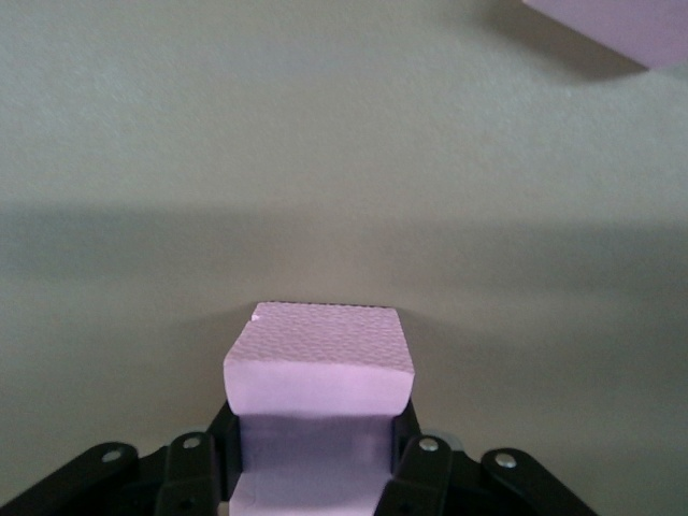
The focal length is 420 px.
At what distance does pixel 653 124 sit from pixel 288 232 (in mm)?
156

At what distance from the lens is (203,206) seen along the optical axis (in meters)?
0.172

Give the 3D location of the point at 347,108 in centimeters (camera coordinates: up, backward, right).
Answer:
(6.1, -16.5, 0.0)

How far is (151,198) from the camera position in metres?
0.171

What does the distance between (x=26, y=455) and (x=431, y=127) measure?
0.776 ft

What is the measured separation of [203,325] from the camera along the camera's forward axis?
7.21 inches

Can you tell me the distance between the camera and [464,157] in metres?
0.170

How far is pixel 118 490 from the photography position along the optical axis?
4.00 inches

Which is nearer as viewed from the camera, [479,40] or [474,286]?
[479,40]

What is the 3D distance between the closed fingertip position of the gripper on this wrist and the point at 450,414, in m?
0.067

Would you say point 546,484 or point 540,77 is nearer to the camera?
point 546,484

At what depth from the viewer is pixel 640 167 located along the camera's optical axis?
0.566 feet

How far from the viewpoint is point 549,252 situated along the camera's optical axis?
17.9cm

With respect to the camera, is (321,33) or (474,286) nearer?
(321,33)

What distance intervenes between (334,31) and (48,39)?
0.358 feet

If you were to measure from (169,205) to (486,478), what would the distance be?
0.492 ft

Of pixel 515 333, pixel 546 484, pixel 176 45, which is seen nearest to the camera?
pixel 546 484

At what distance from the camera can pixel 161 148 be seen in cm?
16.7

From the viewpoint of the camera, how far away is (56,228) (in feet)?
0.567

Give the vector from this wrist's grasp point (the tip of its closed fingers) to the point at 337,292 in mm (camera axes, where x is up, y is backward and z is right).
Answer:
(49, -17, 6)

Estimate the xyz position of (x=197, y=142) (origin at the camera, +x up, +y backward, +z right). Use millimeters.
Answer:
(48, -167, -60)

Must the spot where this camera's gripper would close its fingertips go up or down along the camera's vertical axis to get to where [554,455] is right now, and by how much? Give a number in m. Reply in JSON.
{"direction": "down", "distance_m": 0.031}

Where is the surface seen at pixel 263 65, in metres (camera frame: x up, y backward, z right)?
(0.077, -0.161, -0.032)

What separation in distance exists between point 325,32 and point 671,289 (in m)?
0.185

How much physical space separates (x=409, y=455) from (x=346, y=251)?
88 millimetres

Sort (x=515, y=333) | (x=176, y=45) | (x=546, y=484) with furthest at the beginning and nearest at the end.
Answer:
(x=515, y=333), (x=176, y=45), (x=546, y=484)

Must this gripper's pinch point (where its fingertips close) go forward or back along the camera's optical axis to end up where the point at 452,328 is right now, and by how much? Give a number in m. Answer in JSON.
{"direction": "forward", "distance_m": 0.021}
